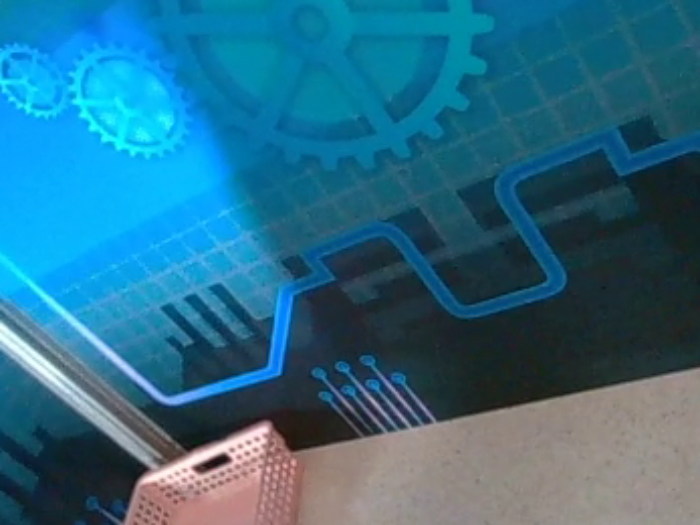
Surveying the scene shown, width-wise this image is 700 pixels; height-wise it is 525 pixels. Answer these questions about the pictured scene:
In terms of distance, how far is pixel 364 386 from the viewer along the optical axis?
3.121ft

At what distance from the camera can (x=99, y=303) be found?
96.9 centimetres

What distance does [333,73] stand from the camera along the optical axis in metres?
0.675

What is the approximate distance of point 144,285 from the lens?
3.031 ft

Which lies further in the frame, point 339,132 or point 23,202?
point 23,202

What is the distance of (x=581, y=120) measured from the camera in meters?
0.650

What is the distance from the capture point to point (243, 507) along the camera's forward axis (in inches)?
41.20

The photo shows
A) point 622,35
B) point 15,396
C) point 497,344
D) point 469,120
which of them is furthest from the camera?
point 15,396

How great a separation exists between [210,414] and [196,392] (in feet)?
0.152

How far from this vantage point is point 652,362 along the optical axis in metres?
0.808

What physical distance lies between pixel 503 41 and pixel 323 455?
0.617 meters

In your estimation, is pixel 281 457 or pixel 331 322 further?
pixel 281 457

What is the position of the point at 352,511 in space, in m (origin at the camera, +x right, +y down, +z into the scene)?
(0.002, 0.298, 0.932)

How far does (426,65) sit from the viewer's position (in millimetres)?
649

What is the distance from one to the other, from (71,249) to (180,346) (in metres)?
0.183

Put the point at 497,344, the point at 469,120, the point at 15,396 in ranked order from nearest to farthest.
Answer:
the point at 469,120 → the point at 497,344 → the point at 15,396

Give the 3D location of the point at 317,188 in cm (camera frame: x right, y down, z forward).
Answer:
(-3.2, -7.0, 76.4)

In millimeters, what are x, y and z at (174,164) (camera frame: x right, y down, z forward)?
(-175, -97, 783)

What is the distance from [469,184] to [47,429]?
0.668m

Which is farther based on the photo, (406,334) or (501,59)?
(406,334)

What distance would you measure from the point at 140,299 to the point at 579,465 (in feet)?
1.743

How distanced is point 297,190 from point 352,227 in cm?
6.5

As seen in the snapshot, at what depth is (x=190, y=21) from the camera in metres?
0.670
